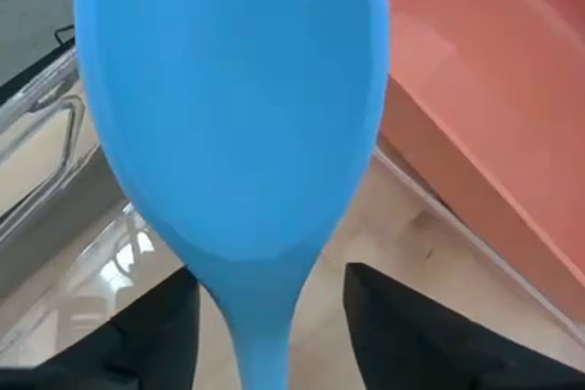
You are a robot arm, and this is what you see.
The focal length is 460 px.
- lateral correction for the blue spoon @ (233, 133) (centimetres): 1.0 to the left
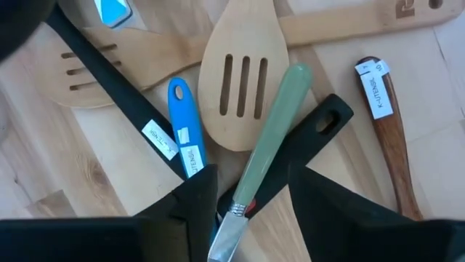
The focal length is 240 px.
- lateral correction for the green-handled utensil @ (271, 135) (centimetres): 1.4 to the right
